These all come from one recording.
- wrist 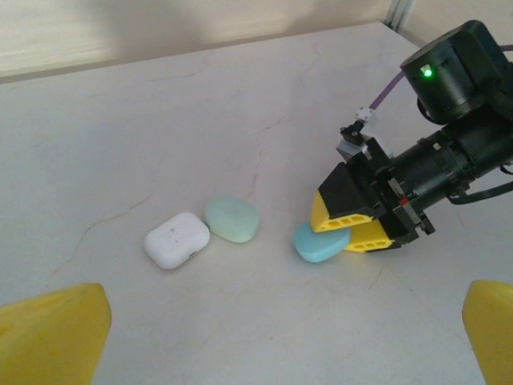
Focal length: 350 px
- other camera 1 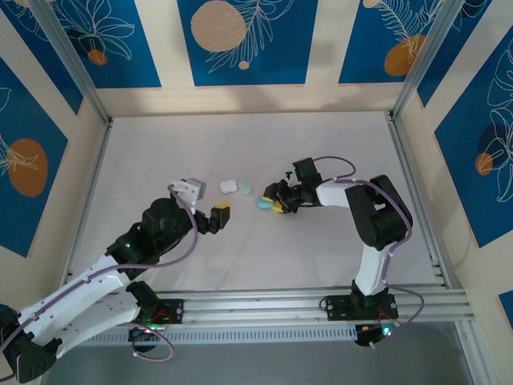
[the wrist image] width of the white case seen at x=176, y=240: 42 mm.
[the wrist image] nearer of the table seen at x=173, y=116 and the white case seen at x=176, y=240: The white case.
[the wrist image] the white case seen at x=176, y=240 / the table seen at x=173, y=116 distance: 216 mm.
